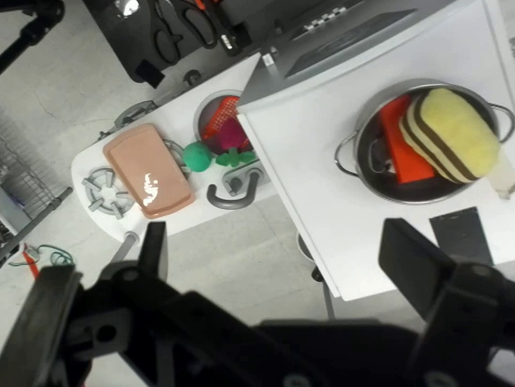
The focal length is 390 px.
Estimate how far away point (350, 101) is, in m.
0.425
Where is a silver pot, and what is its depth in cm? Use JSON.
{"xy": [426, 191], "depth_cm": 40.9}
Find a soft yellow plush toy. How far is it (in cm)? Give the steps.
Location: (447, 132)
Opposite edges: (413, 100), (488, 171)
Apparent size = √((488 − 413)² + (171 − 100)²) = 103 px
Actual size ≈ 8.8 cm
Distance from the camera = focal length × actual size ÷ apparent size = 390 × 8.8 ÷ 103 = 33.3 cm
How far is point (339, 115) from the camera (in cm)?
43.5
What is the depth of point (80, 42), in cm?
132.2
